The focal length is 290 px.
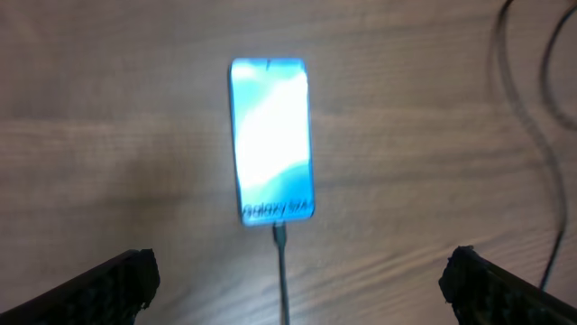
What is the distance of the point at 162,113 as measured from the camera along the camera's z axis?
0.880ft

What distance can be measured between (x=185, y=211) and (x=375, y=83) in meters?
0.24

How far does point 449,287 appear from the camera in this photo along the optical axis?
0.09 meters

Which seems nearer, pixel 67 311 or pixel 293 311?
pixel 67 311

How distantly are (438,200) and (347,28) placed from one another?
0.22 metres

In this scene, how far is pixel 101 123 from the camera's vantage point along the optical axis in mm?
256

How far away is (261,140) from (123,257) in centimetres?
20.8

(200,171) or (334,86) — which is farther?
(334,86)

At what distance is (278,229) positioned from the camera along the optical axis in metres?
0.29

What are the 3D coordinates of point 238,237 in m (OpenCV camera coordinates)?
(-0.050, 0.073, 0.288)

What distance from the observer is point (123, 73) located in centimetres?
25.9

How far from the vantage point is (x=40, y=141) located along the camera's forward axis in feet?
0.80

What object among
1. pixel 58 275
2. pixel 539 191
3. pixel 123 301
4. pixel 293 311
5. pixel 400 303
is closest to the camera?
pixel 123 301

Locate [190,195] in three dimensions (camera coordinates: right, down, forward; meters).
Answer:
(-0.093, 0.030, 0.276)

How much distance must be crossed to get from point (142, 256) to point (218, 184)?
195 mm

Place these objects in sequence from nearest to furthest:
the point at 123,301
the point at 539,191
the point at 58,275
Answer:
the point at 123,301 < the point at 58,275 < the point at 539,191

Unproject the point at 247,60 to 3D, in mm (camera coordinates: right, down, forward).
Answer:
(-41, -100, 285)

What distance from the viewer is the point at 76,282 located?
0.223 ft

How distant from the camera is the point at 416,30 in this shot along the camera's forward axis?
0.33m

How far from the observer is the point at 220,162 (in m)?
0.28

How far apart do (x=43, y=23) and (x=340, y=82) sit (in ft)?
0.89

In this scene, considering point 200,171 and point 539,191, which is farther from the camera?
point 539,191

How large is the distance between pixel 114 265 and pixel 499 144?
43.1 centimetres
